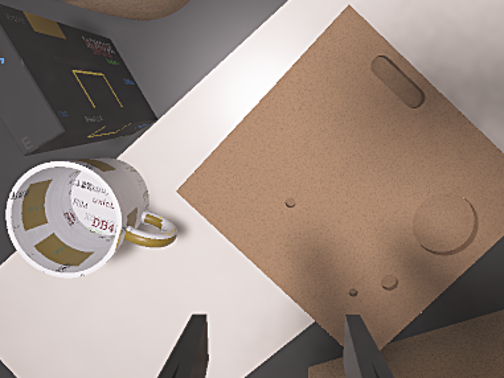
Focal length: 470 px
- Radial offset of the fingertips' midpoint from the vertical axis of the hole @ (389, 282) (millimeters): 96
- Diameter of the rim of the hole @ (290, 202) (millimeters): 8
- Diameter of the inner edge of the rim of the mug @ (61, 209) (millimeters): 72
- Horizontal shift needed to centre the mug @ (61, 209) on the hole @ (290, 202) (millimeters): 149
